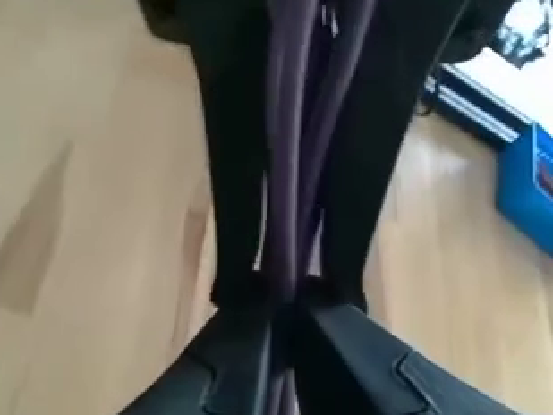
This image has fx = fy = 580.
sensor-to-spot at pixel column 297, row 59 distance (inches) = 3.7
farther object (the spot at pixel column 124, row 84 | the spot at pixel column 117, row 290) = spot at pixel column 124, row 84
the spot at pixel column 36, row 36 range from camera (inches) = 14.9
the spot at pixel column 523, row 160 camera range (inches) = 25.8
